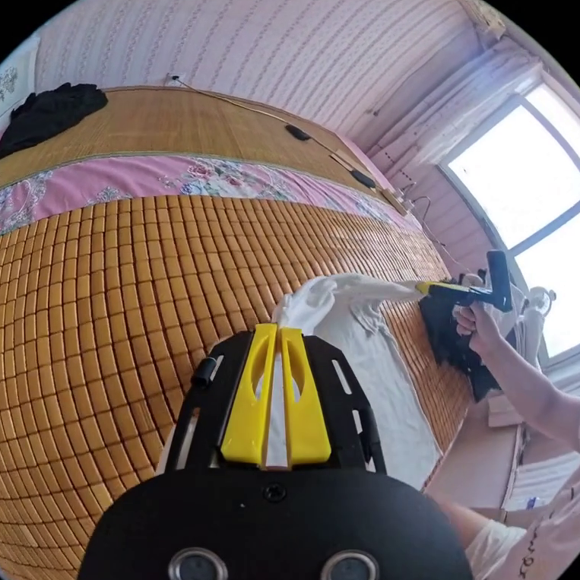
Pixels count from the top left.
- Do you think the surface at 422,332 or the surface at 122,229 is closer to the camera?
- The surface at 122,229.
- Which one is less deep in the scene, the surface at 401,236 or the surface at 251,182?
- The surface at 251,182.
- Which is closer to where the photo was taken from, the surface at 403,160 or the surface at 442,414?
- The surface at 442,414.
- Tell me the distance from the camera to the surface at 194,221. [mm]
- 395 mm.
